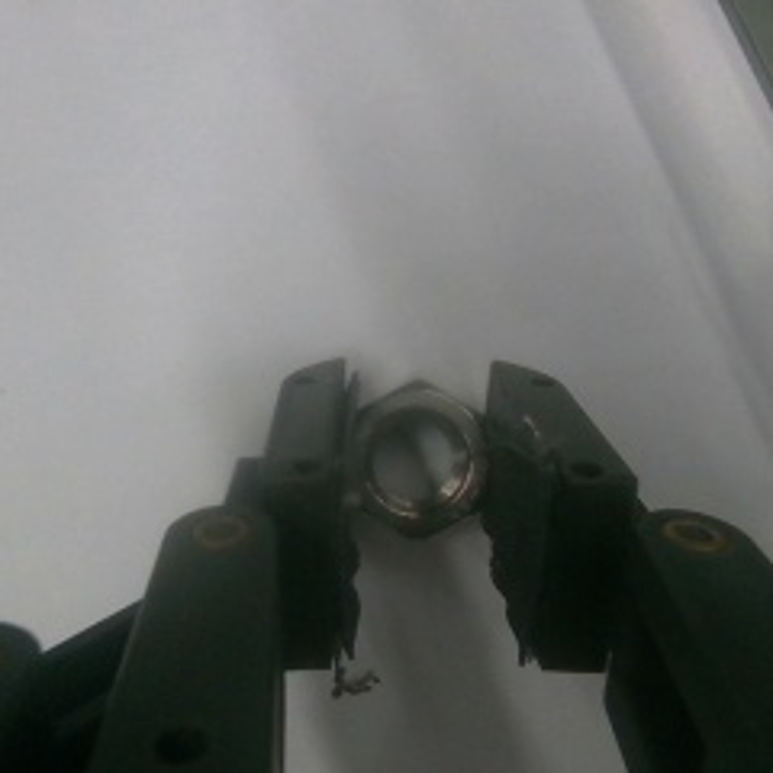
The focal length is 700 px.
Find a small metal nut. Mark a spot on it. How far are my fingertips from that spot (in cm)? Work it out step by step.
Where the fingertips would meet: at (402, 426), depth ≈ 11.2 cm
Small metal nut: at (417, 449), depth ≈ 9.6 cm
Ahead = object depth − fingertip depth = 9.6 − 11.2 = -1.6 cm
Right of the fingertips ≈ 0.1 cm
Down from the fingertips ≈ 0.2 cm
Straight-line distance = √(ahead² + right² + down²) = √((-1.6)² + 0.1² + 0.2²) = 1.6 cm
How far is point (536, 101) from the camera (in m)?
0.117
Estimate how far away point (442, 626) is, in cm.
10.9
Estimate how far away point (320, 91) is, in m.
0.118
